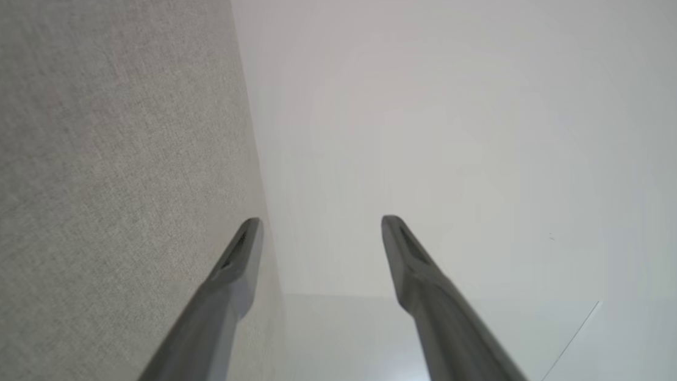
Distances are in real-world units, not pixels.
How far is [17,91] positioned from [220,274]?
0.118 metres

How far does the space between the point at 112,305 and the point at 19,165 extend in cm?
8.5

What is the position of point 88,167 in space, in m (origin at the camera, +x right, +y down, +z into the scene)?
(-0.122, -0.011, 0.137)

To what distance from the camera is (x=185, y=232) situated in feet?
0.689

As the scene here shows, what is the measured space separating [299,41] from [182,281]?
1.224ft

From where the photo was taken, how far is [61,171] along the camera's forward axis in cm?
12.4

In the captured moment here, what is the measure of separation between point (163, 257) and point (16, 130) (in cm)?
10.7

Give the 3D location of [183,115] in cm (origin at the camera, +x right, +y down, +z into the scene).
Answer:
(-11.1, -5.4, 20.8)

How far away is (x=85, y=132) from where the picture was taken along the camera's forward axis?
135 mm

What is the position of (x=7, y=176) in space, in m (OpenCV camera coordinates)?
(-0.128, -0.005, 0.105)

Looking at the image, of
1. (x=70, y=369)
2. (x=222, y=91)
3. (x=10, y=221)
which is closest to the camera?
(x=10, y=221)

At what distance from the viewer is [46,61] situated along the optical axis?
0.116m

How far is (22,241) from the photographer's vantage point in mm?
111

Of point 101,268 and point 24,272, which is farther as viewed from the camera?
point 101,268

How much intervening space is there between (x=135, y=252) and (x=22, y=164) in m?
0.074

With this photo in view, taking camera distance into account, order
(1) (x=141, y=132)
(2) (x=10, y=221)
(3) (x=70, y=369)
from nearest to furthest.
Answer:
(2) (x=10, y=221) < (3) (x=70, y=369) < (1) (x=141, y=132)

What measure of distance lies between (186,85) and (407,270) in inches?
8.31

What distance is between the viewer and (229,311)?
0.233 ft

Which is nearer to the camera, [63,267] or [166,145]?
[63,267]

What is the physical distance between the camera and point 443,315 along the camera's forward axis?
65mm

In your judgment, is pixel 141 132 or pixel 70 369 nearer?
pixel 70 369

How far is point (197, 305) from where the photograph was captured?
2.67 inches

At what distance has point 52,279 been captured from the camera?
123mm
